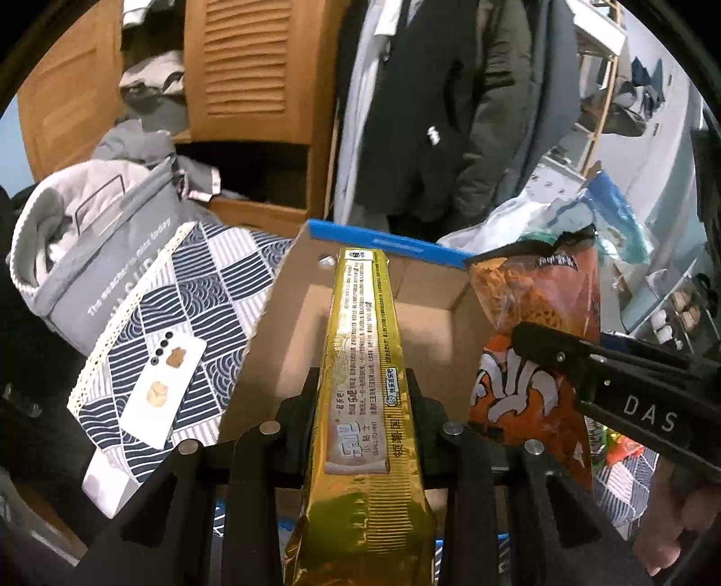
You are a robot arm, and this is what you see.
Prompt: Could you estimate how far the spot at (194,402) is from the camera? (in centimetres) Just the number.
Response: 27.0

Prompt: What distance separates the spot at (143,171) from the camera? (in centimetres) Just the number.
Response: 34.1

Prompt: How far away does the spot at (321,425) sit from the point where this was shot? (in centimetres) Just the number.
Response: 8.0

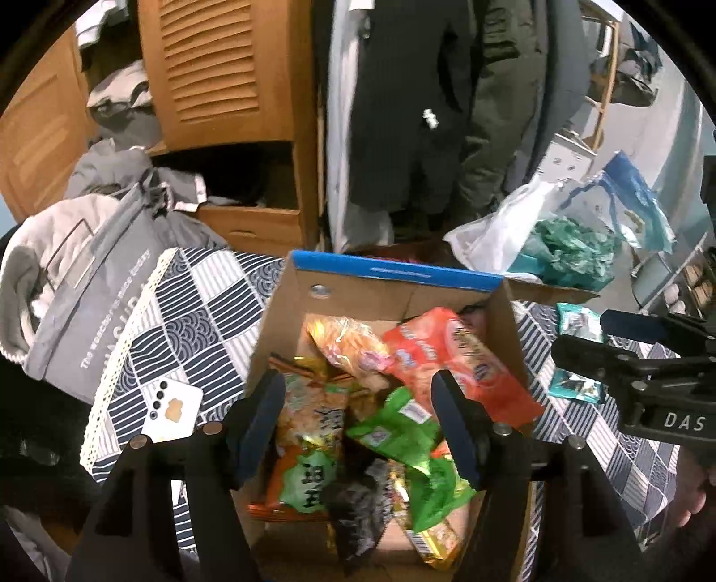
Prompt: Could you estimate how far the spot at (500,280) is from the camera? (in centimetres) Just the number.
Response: 25.6

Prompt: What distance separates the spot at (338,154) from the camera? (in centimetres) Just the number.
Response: 50.6

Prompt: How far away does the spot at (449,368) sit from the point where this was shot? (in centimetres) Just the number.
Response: 21.0

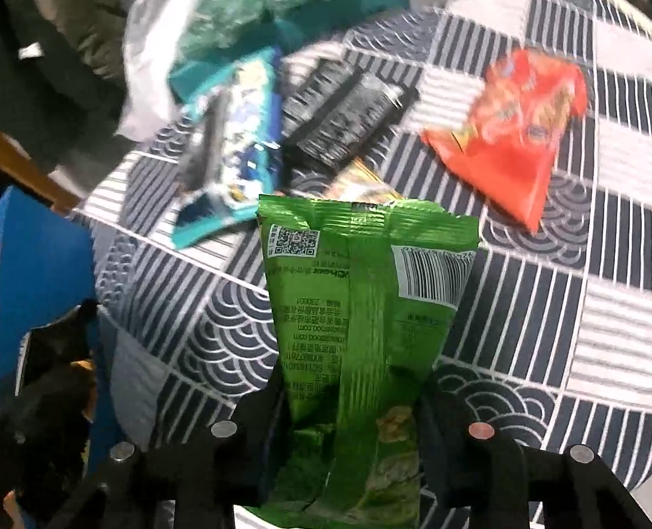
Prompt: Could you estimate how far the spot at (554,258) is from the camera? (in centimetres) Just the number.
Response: 17.7

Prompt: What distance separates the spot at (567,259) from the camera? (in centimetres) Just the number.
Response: 17.3

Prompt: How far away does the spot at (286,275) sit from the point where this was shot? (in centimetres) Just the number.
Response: 8.9

